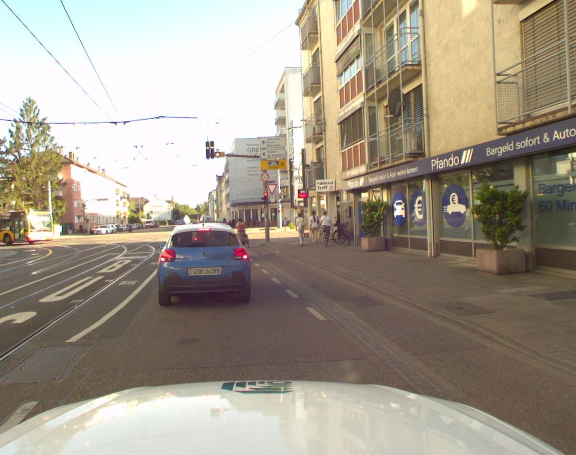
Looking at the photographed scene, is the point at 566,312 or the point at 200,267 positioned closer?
the point at 566,312

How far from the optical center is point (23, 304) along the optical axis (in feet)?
26.2

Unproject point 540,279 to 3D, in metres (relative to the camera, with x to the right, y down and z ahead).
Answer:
(4.67, 0.95, 8.57)

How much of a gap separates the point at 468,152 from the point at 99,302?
8.96 m

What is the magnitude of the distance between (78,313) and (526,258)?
357 inches

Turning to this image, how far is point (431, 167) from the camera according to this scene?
40.7 ft

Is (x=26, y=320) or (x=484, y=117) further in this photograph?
(x=484, y=117)

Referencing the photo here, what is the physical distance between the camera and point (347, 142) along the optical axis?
18.7 metres

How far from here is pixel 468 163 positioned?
10741 millimetres

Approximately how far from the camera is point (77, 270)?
13.7 meters

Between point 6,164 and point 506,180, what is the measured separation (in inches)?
2643

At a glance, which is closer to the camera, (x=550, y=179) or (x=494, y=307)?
(x=494, y=307)

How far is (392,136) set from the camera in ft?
52.8

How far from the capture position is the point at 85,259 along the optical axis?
1762cm

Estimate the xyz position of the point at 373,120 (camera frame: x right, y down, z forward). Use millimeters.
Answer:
(3179, -4084, 16809)

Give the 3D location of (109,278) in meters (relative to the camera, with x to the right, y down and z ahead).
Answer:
(-4.91, 1.38, 11.39)

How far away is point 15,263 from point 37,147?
48441 millimetres

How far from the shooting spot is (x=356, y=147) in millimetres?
17597

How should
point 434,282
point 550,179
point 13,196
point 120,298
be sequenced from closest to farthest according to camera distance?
1. point 120,298
2. point 434,282
3. point 550,179
4. point 13,196

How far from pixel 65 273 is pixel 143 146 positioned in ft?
34.3

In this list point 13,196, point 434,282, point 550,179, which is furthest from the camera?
point 13,196

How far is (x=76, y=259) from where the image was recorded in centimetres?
1799

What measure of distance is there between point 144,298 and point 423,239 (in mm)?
9184
